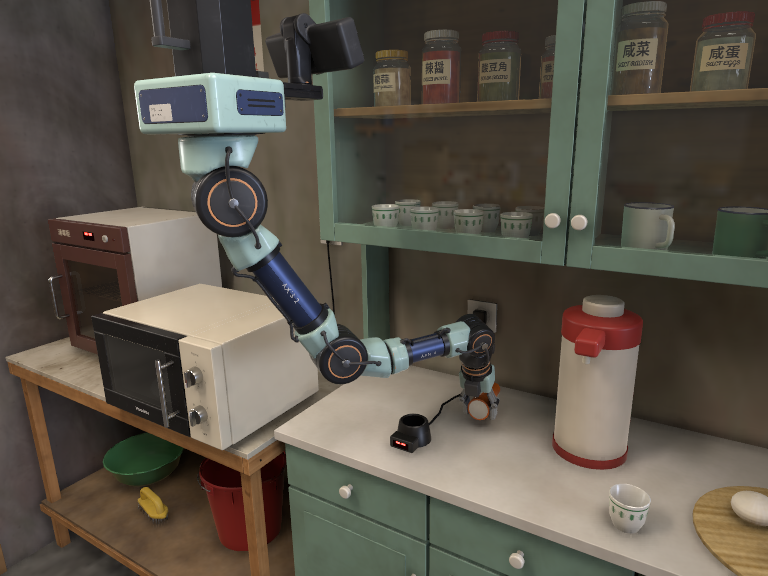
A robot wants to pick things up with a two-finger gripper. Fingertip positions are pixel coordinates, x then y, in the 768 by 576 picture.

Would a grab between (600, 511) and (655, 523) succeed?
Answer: Yes

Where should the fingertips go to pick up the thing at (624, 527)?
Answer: [[600, 511], [656, 525]]

